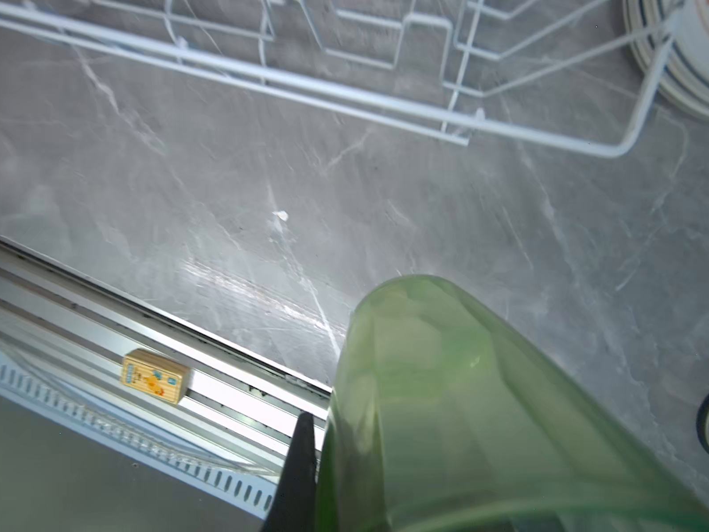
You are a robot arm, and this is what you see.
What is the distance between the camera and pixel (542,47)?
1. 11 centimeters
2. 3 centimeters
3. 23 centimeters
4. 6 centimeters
3
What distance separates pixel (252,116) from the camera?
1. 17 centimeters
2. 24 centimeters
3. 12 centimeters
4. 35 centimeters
2
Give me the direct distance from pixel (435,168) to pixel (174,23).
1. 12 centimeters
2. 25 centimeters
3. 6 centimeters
2
